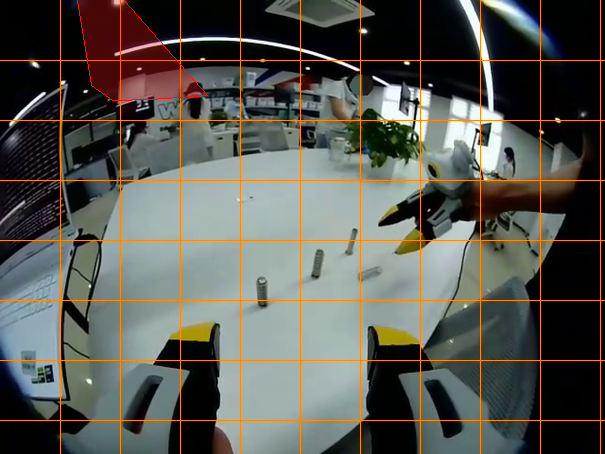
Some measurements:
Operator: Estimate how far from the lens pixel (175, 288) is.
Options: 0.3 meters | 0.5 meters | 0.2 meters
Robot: 0.3 meters
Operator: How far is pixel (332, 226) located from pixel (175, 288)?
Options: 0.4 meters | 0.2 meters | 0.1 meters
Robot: 0.4 meters
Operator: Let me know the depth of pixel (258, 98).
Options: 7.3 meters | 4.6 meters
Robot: 4.6 meters
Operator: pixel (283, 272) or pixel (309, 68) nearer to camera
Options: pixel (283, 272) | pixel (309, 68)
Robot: pixel (283, 272)
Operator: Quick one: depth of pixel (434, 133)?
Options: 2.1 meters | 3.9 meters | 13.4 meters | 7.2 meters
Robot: 3.9 meters
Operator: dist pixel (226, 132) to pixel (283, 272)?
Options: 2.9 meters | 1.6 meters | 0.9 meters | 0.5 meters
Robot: 2.9 meters
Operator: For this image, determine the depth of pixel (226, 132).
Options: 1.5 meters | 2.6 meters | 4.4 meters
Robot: 2.6 meters
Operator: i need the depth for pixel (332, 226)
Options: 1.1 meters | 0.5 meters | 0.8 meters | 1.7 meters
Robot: 0.5 meters
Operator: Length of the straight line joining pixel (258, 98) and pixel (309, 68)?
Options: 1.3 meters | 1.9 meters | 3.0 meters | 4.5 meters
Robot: 1.9 meters
